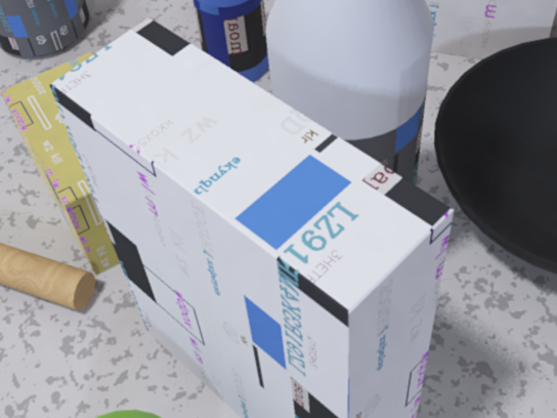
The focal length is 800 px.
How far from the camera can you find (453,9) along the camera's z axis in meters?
0.588

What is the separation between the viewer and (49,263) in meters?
0.496

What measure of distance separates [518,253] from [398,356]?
0.158 metres

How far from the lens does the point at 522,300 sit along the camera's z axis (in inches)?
19.21

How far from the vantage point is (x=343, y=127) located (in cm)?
36.8

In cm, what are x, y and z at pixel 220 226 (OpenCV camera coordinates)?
(-2.1, 0.6, 28.7)

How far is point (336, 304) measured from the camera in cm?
25.6

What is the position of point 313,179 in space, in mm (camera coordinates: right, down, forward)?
(13, -10, 286)

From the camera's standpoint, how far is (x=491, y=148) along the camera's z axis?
0.547 metres

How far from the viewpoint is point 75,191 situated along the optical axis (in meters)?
0.464

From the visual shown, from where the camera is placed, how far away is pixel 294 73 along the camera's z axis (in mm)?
354

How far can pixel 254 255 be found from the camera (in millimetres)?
280

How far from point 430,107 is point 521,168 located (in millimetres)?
84

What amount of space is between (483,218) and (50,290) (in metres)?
0.270

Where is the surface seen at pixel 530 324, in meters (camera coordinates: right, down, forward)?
(0.148, 0.068, 0.478)
